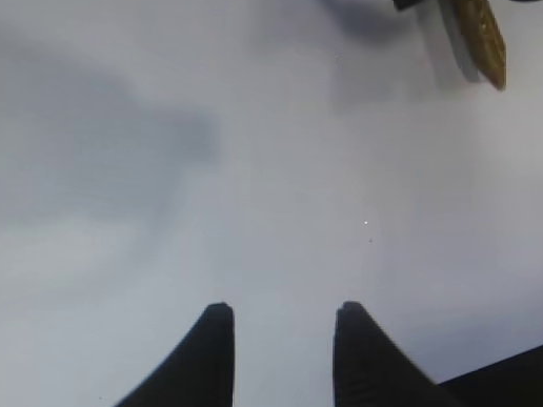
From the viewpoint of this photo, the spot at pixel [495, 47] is 0.227 metres away.
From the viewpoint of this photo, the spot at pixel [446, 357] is 0.263 metres away.
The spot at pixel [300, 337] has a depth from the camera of 0.250 metres.
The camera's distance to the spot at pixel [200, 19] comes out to 0.217 metres.
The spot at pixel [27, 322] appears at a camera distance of 0.231 metres.
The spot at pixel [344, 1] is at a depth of 0.223 metres.
